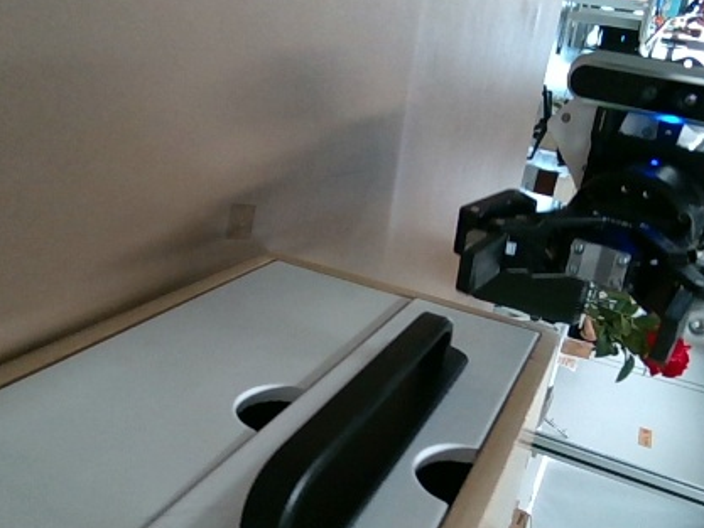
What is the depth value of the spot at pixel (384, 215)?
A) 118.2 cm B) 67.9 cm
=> B
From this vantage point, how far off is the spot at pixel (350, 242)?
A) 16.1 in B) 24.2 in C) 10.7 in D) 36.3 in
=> B
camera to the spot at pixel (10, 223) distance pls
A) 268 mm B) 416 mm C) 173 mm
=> A
